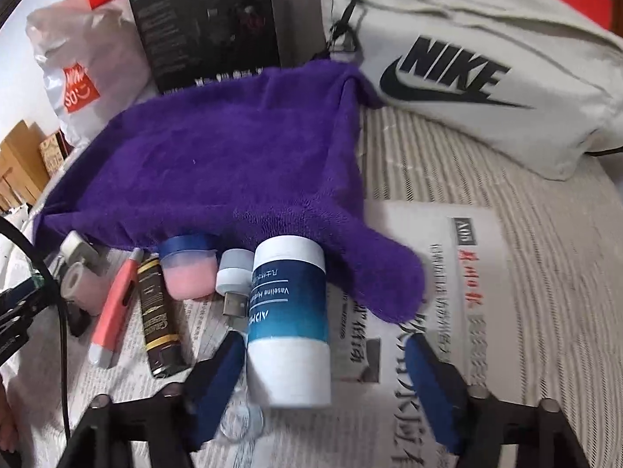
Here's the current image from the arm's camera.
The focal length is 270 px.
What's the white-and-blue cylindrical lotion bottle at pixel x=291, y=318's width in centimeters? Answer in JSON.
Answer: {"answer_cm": 3.4}
